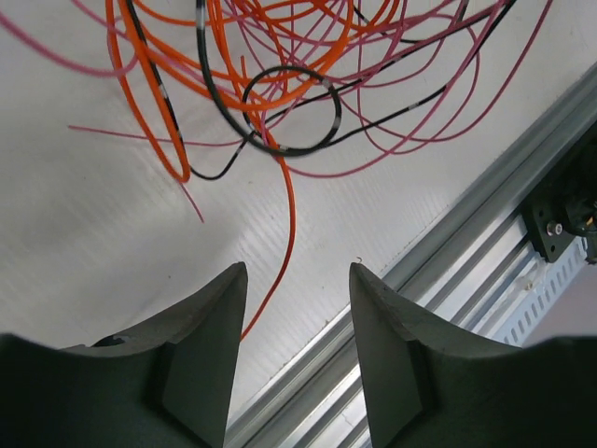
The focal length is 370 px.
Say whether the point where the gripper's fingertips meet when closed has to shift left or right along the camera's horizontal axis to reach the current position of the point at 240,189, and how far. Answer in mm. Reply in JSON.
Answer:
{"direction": "left", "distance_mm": 24}

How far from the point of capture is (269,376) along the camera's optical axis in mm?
223

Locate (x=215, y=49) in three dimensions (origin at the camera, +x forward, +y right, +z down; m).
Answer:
(0.183, -0.036, -0.093)

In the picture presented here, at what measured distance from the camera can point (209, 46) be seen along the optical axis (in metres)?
0.182

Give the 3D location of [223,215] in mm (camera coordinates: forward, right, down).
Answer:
(197, -35, -9)

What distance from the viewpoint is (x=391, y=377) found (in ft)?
0.262

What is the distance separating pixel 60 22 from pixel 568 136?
1.298 ft

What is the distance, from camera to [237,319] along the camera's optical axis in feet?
0.419

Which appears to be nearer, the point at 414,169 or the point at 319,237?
the point at 319,237

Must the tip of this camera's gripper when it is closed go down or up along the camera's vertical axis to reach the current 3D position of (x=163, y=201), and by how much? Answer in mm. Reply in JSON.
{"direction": "up", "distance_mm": 33}

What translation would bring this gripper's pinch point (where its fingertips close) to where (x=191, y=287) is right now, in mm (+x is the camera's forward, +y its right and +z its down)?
(46, -50, 13)

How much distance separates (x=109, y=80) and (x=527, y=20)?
313 mm

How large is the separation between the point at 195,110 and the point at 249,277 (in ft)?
0.308

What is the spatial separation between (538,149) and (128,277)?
0.339m

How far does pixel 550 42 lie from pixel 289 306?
0.312 meters

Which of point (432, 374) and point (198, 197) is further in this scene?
point (198, 197)

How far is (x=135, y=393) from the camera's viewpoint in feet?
0.173

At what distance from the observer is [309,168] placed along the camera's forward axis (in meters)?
0.215

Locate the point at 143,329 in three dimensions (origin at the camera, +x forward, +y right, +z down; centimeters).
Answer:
(8.2, -3.2, 2.2)

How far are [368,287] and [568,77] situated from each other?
1.121ft

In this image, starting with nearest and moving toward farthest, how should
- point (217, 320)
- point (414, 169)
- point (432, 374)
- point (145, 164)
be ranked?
point (432, 374) → point (217, 320) → point (145, 164) → point (414, 169)

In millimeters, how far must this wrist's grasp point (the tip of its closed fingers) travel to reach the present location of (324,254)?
82

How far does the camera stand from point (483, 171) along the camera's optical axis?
0.281 metres

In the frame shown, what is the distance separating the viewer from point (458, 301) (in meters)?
0.287

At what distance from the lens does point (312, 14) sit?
0.661 feet

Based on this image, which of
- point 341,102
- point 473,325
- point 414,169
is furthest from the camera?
point 473,325
